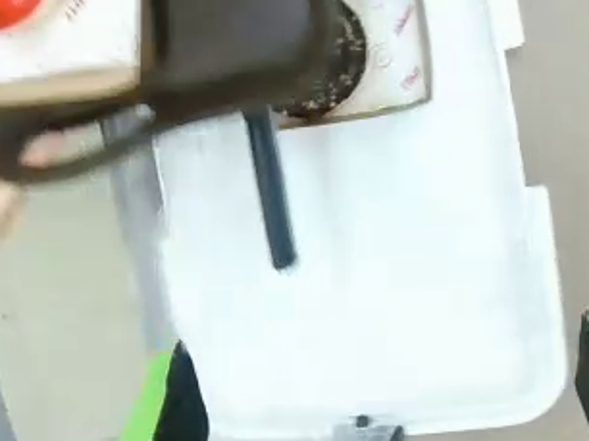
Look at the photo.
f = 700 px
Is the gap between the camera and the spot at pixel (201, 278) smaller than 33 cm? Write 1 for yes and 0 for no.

0

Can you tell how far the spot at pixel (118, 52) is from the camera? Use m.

~0.306 m

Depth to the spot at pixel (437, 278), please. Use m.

~0.518 m

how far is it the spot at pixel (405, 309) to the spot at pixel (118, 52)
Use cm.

~31.3 cm

